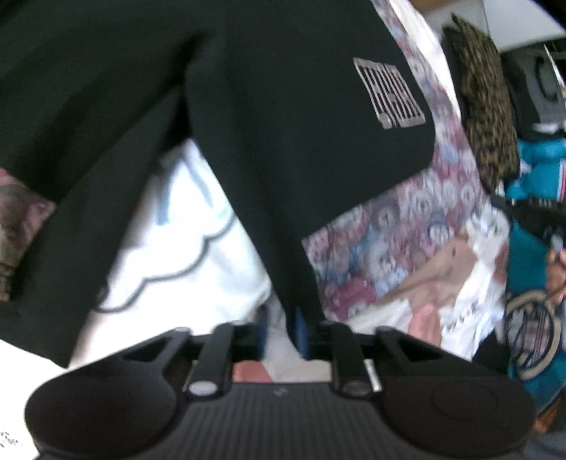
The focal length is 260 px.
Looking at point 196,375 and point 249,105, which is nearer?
point 196,375

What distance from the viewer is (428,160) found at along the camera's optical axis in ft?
0.816

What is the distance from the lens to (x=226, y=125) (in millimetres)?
120

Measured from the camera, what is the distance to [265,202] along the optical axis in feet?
0.442

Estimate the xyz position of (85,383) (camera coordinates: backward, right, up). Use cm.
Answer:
(-4.7, -5.2, -3.6)

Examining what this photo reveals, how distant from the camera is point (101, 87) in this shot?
8.5 cm

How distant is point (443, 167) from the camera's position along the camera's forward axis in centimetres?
26.7

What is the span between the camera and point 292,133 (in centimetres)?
14.7

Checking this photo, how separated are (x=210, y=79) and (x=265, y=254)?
0.099 m

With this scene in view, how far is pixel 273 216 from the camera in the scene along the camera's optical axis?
13.8 centimetres

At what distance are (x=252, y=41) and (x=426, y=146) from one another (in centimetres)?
22.2

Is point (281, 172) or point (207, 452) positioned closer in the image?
point (207, 452)

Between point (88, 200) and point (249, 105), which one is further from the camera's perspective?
point (249, 105)

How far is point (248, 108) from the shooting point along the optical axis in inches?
4.98

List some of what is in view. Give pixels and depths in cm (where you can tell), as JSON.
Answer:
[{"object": "black garment", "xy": [248, 142], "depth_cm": 12.8}, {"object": "grey logo", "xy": [389, 92], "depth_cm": 21.0}, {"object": "floral bedspread", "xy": [389, 230]}]

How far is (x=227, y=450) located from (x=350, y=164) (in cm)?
18.5

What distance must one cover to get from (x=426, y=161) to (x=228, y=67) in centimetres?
23.2

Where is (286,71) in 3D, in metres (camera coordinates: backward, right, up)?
(-0.139, 0.004, 0.113)
